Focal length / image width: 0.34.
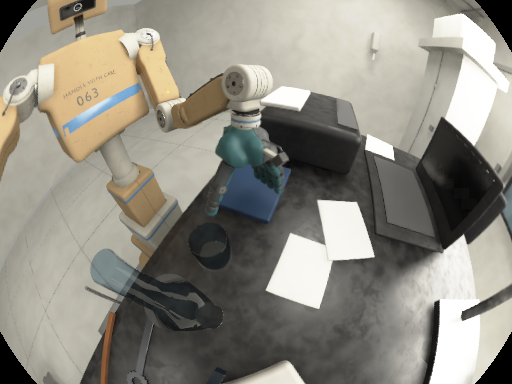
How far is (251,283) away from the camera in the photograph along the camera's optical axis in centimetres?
38.8

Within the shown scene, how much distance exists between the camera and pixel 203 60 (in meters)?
2.644

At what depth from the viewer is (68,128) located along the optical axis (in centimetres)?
25.4

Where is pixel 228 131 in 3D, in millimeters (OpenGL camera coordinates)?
(-58, 128, -354)

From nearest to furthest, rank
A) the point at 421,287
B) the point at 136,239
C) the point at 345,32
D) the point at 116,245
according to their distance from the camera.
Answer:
1. the point at 421,287
2. the point at 136,239
3. the point at 116,245
4. the point at 345,32

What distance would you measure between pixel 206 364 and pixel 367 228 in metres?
0.597

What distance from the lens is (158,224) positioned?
709mm

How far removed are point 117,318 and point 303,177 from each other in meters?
0.777

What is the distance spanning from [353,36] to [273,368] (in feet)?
10.595

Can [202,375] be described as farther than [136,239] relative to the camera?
No

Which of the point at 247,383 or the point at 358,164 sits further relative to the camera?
the point at 358,164

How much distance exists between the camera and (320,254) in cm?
43.6

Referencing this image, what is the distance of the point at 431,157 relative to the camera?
552mm

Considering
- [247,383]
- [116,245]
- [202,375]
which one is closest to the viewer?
[247,383]

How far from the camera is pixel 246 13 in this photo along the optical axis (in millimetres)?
1791

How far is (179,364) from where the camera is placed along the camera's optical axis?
229 mm

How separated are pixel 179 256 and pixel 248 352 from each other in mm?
304

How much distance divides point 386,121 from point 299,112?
2708 mm

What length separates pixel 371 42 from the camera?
1.418m

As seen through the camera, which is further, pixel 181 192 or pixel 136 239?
pixel 181 192

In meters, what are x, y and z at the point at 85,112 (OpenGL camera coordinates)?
(-0.469, 0.218, -0.282)

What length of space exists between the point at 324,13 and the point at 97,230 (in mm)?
4071

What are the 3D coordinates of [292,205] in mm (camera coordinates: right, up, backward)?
(119, -44, -561)
